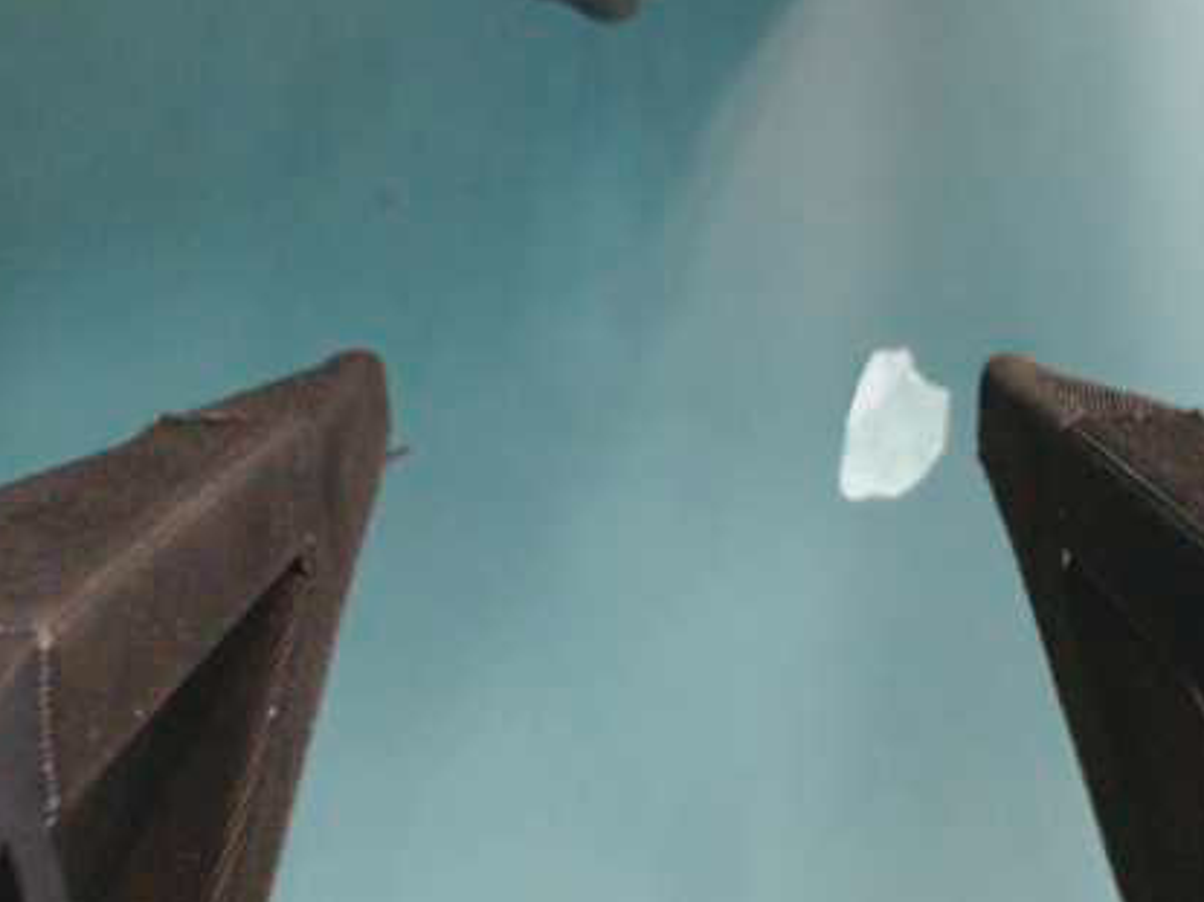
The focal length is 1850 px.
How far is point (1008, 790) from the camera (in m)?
0.22
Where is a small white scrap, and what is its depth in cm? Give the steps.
Location: (895, 419)
Edge pixels: (887, 497), (909, 351)
Apparent size = sqrt((909 - 887)^2 + (497 - 351)^2) = 148 px
True size ≈ 1.8 cm
Depth = focal length * true size / apparent size = 1850 * 1.8 / 148 = 22.5 cm
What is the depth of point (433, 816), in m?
0.21
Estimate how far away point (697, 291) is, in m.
0.23
